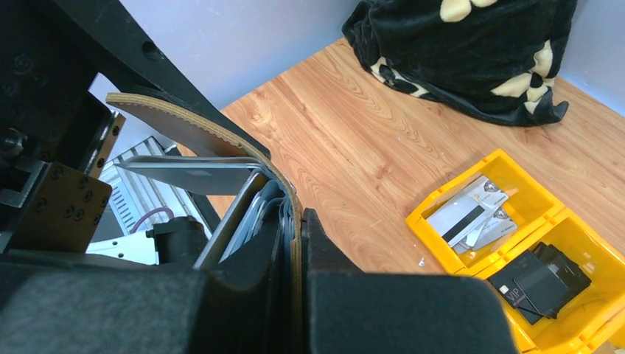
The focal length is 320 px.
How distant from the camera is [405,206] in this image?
1.776 feet

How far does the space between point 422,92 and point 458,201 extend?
23.6 cm

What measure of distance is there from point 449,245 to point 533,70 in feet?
1.14

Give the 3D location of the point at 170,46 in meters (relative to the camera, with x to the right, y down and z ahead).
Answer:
(-0.240, -0.222, 0.545)

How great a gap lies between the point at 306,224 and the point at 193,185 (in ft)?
0.20

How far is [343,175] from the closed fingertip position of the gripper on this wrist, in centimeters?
43.5

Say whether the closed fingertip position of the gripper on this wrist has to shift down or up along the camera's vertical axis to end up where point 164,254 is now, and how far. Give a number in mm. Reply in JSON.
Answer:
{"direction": "down", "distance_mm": 77}

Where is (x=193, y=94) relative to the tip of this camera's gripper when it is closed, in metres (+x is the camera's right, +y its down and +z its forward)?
(-0.050, -0.058, 0.002)

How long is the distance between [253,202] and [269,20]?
596mm

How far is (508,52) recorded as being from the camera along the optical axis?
51.4 cm

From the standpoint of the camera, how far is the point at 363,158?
0.59 metres

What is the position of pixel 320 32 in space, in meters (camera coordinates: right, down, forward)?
(0.024, -0.321, 0.710)

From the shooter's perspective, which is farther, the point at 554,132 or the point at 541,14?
the point at 554,132

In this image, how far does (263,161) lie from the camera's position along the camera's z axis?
118mm

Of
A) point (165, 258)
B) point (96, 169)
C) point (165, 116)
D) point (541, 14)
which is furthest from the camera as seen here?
point (541, 14)

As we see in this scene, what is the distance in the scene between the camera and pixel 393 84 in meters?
0.64

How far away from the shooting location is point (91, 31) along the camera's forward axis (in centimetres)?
11.6

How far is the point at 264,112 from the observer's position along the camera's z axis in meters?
0.66

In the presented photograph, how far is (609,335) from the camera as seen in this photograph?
368 millimetres

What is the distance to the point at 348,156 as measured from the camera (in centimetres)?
59.5

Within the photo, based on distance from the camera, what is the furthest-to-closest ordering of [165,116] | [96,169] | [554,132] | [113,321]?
[554,132] → [96,169] → [165,116] → [113,321]

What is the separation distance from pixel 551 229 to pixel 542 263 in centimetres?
5.2

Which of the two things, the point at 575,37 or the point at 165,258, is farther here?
the point at 575,37

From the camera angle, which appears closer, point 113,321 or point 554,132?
point 113,321

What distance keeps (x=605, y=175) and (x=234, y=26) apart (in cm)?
70.3

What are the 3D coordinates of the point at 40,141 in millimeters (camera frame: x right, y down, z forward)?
(-108, -13, 126)

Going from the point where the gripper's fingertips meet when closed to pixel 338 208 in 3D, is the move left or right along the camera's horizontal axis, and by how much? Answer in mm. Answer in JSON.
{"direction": "right", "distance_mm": 56}
